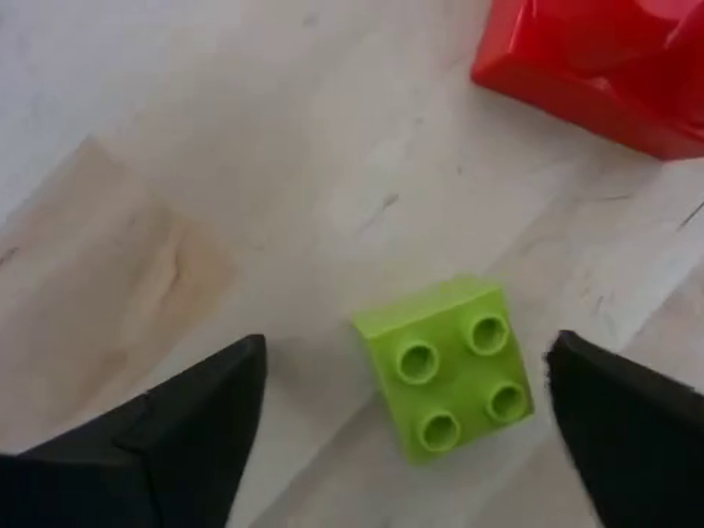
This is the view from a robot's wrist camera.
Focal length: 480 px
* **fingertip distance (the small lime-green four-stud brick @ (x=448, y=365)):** 1.2 cm
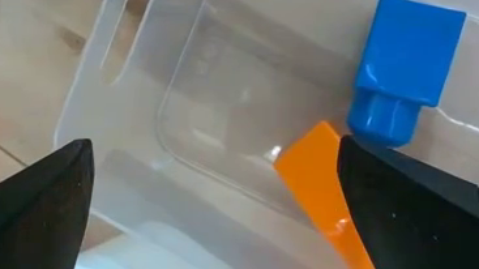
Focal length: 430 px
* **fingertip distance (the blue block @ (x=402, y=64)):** 9.9 cm
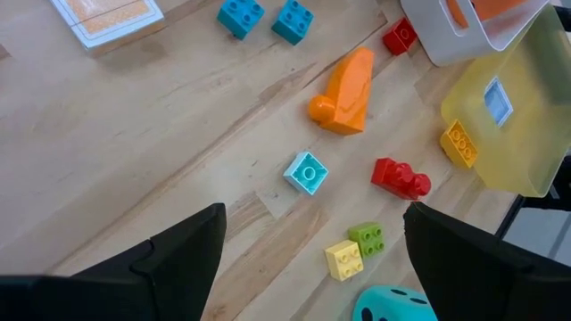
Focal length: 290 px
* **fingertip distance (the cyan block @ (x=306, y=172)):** 18.7 cm
